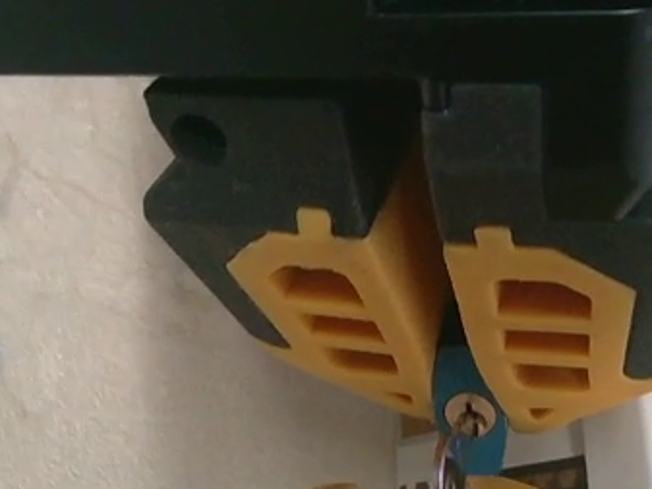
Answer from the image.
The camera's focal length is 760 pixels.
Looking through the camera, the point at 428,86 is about 6.0 cm away.
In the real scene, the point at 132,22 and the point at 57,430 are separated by 11.4 cm, point to point.
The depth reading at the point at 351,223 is 7.8 cm.
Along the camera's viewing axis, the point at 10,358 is 15.7 cm out.
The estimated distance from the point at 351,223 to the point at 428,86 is 2.1 cm.
